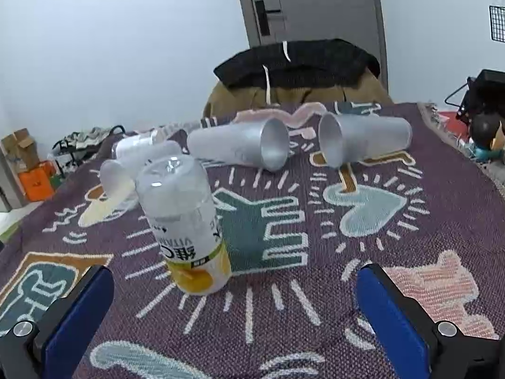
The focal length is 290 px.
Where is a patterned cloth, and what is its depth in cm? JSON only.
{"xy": [280, 349], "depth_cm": 20.8}
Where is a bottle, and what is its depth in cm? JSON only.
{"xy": [173, 188], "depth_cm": 22.1}
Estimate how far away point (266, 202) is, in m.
0.394
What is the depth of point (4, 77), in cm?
188.9
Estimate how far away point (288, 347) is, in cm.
20.8
